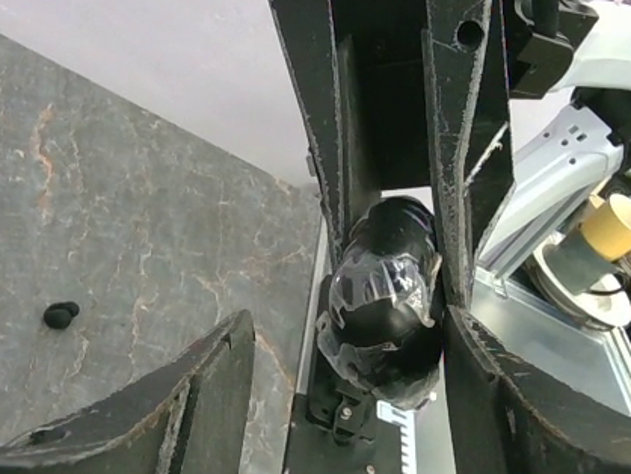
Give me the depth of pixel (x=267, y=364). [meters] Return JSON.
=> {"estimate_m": 0.547}
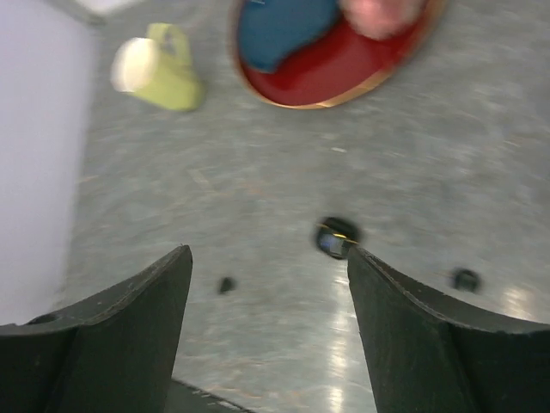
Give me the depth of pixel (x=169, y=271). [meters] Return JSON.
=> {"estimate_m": 0.118}
